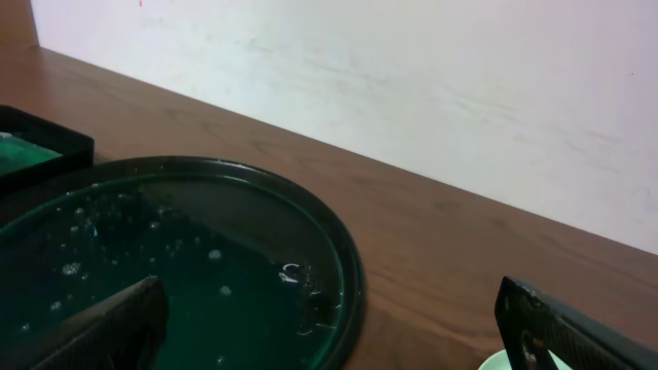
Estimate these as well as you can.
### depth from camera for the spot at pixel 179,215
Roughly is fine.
~15 inches

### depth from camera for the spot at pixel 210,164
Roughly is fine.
~18 inches

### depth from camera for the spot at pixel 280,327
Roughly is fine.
~11 inches

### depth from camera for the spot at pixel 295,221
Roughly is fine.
~16 inches

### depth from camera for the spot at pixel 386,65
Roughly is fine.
~22 inches

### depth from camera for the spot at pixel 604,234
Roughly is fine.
~21 inches

